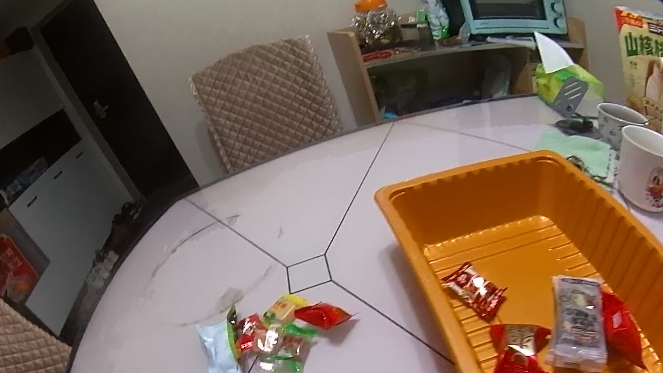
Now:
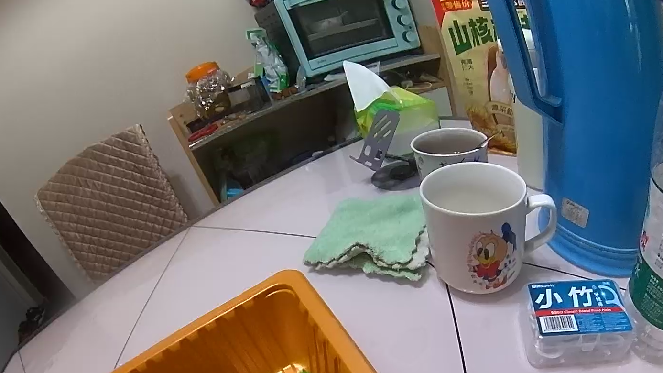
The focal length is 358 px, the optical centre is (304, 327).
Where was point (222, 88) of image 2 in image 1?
[392, 23]
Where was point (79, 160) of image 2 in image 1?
[243, 55]
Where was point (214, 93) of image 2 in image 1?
[384, 26]
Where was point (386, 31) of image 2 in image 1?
[539, 12]
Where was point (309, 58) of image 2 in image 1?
[475, 17]
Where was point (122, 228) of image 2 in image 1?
[274, 125]
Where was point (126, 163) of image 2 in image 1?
[291, 67]
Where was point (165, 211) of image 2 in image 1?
[321, 118]
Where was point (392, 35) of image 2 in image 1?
[544, 17]
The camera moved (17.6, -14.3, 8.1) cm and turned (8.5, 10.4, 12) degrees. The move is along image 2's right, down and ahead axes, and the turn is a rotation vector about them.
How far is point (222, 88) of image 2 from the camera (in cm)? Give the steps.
In image 1: (392, 23)
Lens distortion: too large to triangulate
Depth: about 91.2 cm
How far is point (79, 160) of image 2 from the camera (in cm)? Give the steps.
In image 1: (243, 55)
Lens distortion: too large to triangulate
Depth: about 87.6 cm
